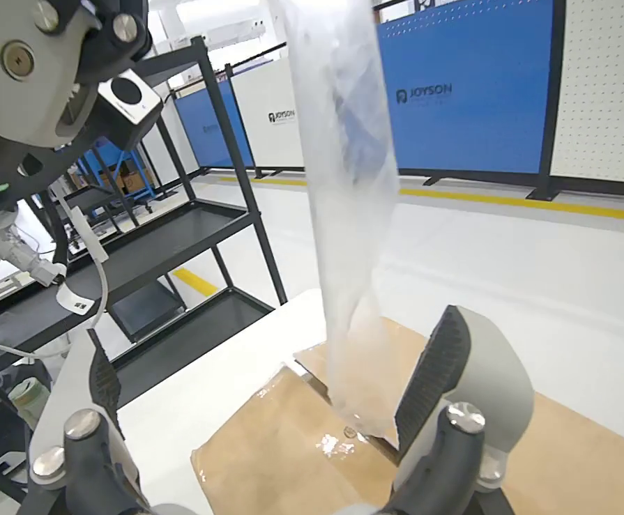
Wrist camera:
Tell me the distance from the camera to the point at (560,279). Tell me briefly. -> Looks like 4.7 feet.
How far into the scene is the point at (486,95), counting from the camera? Tell me briefly. -> That's 6.5 feet.
In this picture, how far from the camera is the point at (526,318)? Tell me briefly. -> Around 4.2 feet.
How far does the camera sit from the point at (511,27)? Tell me briefly. -> That's 5.8 feet.
So how far away from us is the point at (272,345) in this picture? Tell me briefly. -> It's about 2.0 feet away.
In this picture, how far from the camera is the point at (434,288)? Tell me briefly. -> Roughly 5.1 feet.
Work out how far the point at (486,95) is from the point at (272,345). Tell me briefly. -> That's roughly 6.6 feet.
In this picture, how far from the camera is the point at (387,290)? Tell me briefly. -> 5.2 feet from the camera.
